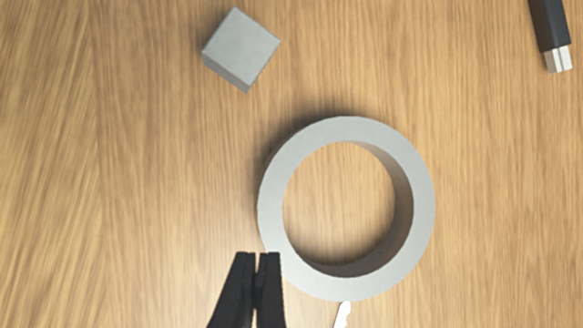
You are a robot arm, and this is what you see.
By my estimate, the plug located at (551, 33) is 241 millimeters from the camera.
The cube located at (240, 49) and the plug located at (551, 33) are 200 millimeters apart.
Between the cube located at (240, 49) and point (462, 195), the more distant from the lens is point (462, 195).
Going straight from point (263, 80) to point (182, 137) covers 57 millimeters.
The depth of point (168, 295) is 214 millimeters.
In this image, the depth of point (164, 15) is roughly 211 millimeters.
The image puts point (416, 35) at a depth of 239 millimeters.
